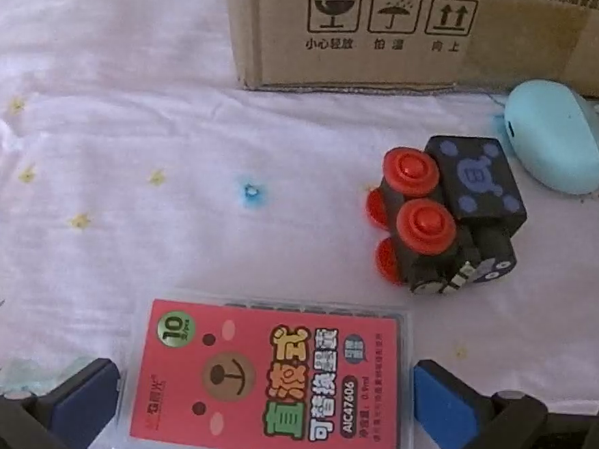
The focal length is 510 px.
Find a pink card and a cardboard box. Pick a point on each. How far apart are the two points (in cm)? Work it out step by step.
Pink card: pixel (228, 377), depth ≈ 13.9 cm
Cardboard box: pixel (494, 13), depth ≈ 17.4 cm
Offset in the image plane ≈ 16.5 cm
Depth offset = 17.4 − 13.9 = 3.5 cm
Distance = √(offset in the image plane² + depth offset²) = √(16.5² + 3.5²) = 16.9 cm
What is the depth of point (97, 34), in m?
0.229
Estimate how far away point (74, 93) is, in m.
0.208
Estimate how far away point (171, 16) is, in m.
0.238
